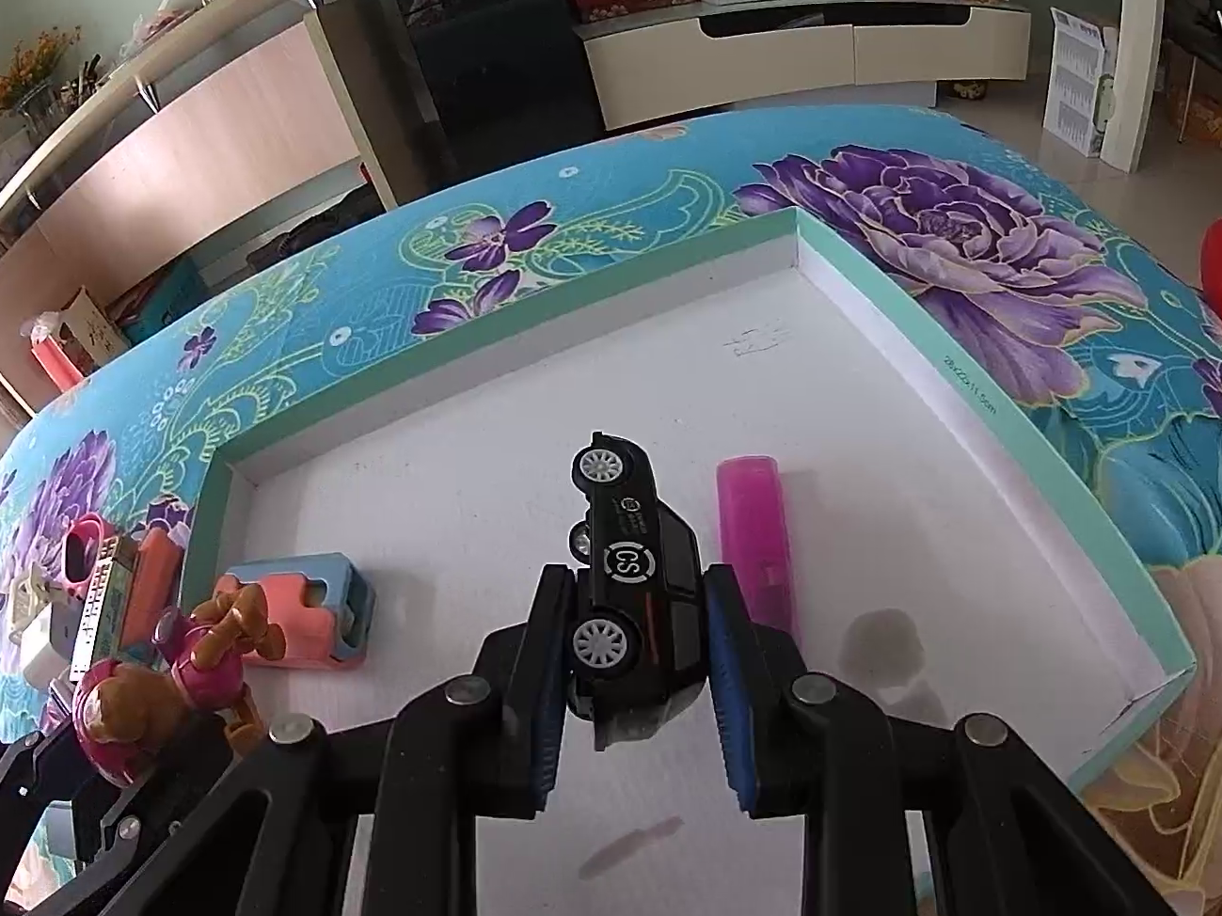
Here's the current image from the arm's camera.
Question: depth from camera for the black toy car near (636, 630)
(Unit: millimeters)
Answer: 103 millimeters.

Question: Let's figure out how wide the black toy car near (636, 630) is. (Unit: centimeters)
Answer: 2.5 centimeters.

